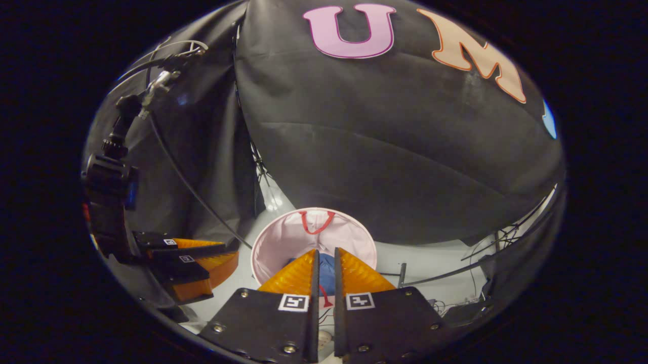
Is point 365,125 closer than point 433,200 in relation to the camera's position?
Yes

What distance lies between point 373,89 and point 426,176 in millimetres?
350

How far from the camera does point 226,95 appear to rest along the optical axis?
0.48 meters

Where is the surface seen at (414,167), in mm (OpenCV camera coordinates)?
(288, -68, 464)

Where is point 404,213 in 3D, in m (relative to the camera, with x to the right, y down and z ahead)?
(0.334, 0.133, 0.618)

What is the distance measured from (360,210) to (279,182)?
0.44m

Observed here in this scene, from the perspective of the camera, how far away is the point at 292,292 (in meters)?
0.07

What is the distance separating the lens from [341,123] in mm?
478

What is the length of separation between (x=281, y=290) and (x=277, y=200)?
99.3 cm

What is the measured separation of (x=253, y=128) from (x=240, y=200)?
0.43m

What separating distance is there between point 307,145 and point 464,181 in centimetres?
59.3

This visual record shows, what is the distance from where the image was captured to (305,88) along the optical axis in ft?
1.45

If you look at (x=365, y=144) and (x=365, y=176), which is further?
(x=365, y=176)

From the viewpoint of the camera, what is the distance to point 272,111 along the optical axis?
0.54 meters

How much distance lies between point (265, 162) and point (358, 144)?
0.48 m

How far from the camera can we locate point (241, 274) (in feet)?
2.56

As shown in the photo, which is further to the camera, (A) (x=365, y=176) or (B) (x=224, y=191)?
(B) (x=224, y=191)

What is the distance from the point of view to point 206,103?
0.42 meters

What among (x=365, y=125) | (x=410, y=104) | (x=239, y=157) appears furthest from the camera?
(x=239, y=157)

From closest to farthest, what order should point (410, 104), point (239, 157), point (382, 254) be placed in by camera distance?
point (410, 104) < point (239, 157) < point (382, 254)

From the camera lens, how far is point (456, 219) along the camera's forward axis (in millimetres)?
513

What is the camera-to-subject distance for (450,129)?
32.7cm

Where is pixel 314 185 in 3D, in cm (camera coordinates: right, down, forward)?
(-5.0, -0.4, 72.2)
